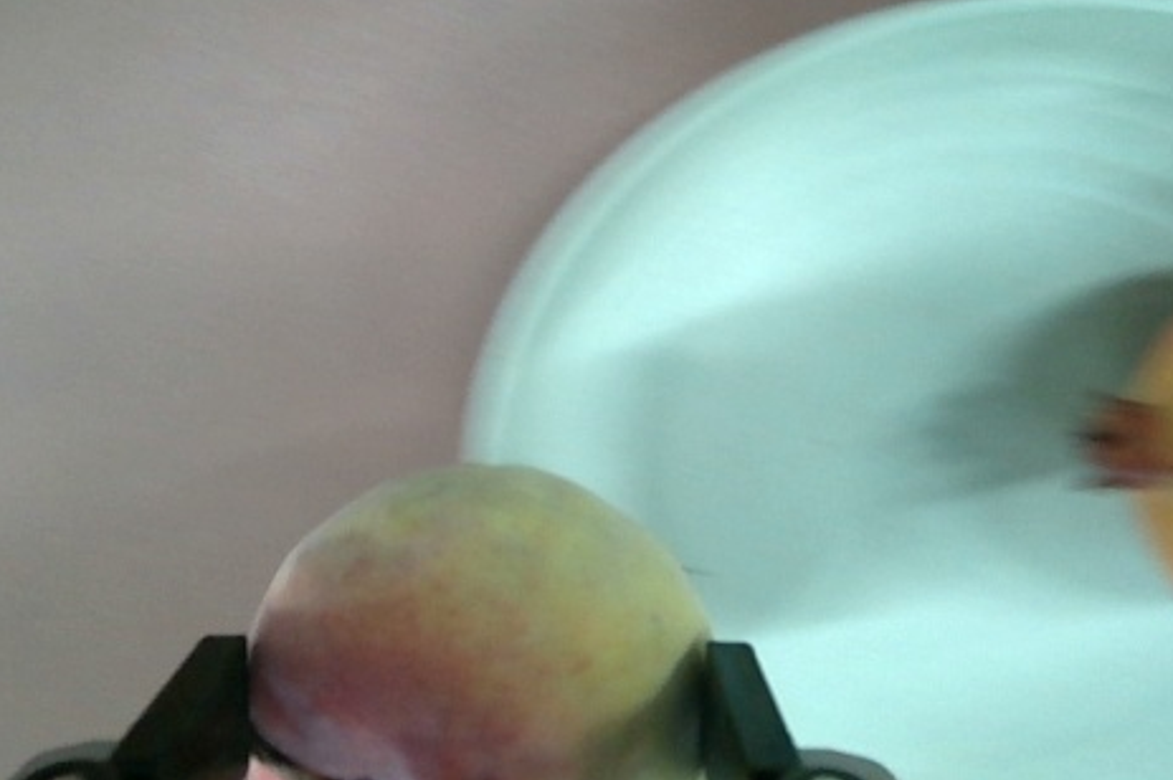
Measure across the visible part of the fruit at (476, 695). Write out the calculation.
Physical size ≈ 6.5 cm
Edges: (252, 695), (697, 695)
Apparent size = 697 - 252 = 445 px
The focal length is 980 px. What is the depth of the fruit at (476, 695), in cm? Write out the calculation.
Distance = focal length * physical size / apparent size = 980 * 6.5 / 445 = 14.3 cm
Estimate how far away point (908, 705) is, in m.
0.250
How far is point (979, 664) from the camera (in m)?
0.243
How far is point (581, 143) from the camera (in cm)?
23.2
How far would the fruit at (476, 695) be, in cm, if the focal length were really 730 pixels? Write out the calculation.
Distance = focal length * physical size / apparent size = 730 * 6.5 / 445 = 10.7 cm
